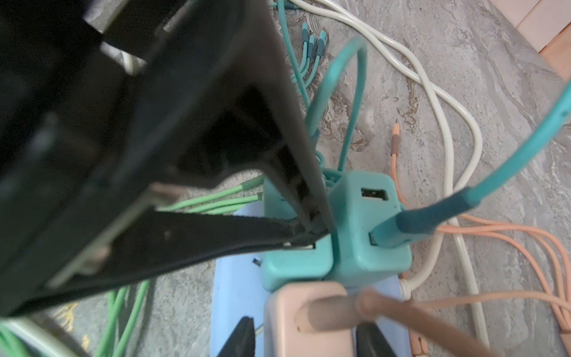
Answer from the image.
Prompt: I'd like the distance from the camera to the socket near (232,279). (in cm)
Response: 13.0 cm

Prompt: Along the viewing direction, how far away is the pink plug near (308,352), in cm?
Response: 8.0 cm

Prompt: camera to the spot at pixel (495,310) distance pls
(in cm)
Response: 16.7 cm

